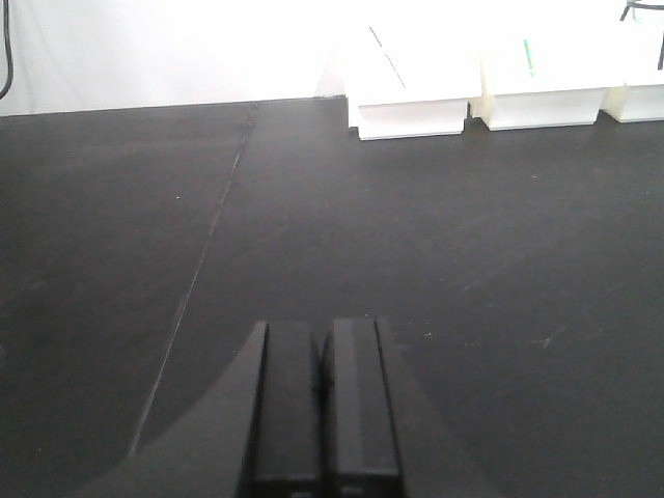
Input: The surface at (264, 17) nearer to the lens than the surface at (324, 389)? Reply YES or NO.
Output: NO
Input: The surface at (364, 332) nearer to the lens than the surface at (146, 110)? Reply YES or NO.
Output: YES
Input: The surface at (244, 440) nearer to the lens than the surface at (28, 101)? Reply YES or NO.
Output: YES
Input: What's the length of the vector from the surface at (244, 440) to the surface at (264, 17)? Measure in m.
Output: Somewhere around 0.778 m.
Input: i need the depth for the surface at (514, 461)
Measure in m.
Output: About 0.252 m.
Input: What is the direct line distance between the surface at (364, 332) and the surface at (514, 461)? Measure in m.
Output: Just about 0.194 m.
